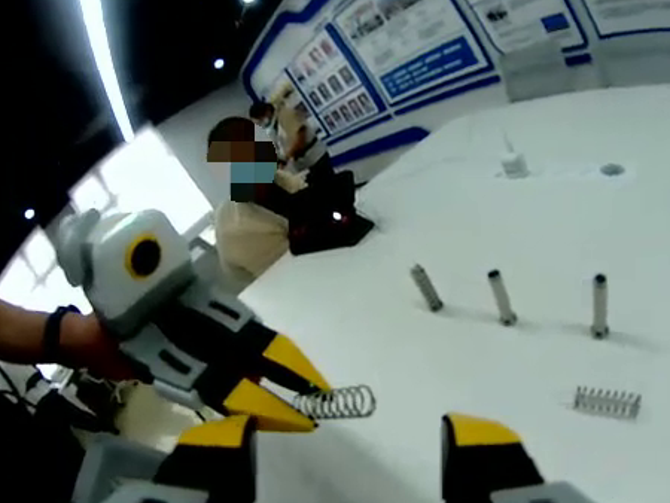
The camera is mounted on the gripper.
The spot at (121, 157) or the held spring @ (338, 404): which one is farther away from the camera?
The spot at (121, 157).

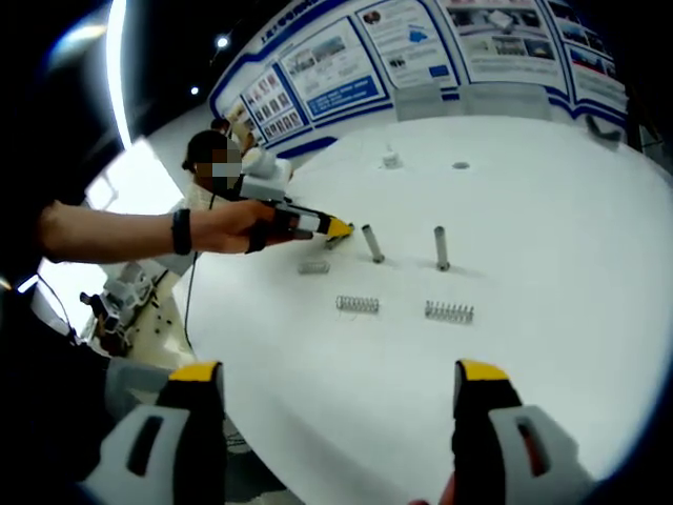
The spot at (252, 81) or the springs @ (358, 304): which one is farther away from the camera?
The spot at (252, 81).

